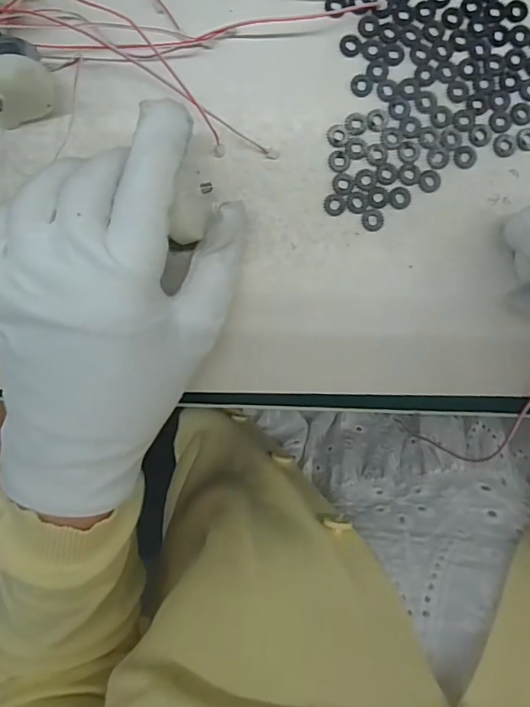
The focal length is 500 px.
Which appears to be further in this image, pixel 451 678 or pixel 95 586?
pixel 95 586

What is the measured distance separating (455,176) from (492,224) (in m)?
0.029

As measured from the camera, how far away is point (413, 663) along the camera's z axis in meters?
0.212

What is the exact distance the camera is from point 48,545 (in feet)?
0.763

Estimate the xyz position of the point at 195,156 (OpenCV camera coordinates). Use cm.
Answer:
(-3.4, -9.6, 22.3)

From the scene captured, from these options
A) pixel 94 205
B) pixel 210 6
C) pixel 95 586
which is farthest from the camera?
pixel 95 586

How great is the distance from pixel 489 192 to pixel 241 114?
125 mm

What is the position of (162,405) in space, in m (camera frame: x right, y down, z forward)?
(-0.044, 0.017, 0.222)

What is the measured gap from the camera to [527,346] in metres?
0.239

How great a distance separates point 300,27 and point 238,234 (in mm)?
106

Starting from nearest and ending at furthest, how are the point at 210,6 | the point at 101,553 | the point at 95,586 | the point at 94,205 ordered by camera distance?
the point at 94,205 < the point at 210,6 < the point at 101,553 < the point at 95,586

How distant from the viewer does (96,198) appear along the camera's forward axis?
0.184 meters

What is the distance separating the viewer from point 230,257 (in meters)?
0.216

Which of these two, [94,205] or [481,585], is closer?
[94,205]

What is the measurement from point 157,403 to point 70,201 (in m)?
0.091

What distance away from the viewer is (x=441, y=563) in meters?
0.245

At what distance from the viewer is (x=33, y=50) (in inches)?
7.78

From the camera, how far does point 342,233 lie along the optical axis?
9.20 inches

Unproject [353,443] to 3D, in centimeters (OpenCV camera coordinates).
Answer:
(5.5, 4.7, 33.5)

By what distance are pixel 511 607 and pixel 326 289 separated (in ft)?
0.463

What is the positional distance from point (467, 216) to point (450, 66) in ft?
0.237

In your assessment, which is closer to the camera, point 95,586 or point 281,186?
point 281,186

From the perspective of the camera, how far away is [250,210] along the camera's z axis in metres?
0.231
